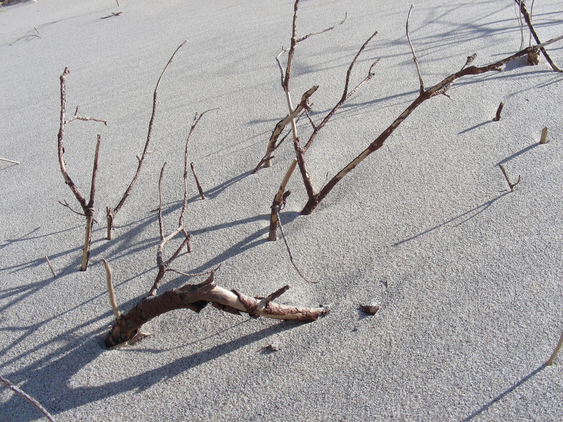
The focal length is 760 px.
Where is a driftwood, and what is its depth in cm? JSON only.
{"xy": [199, 302], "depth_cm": 110.2}
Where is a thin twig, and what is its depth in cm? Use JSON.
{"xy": [145, 149], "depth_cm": 128.8}
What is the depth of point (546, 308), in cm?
114.6
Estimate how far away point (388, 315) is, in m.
1.171
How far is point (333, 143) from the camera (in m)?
1.631
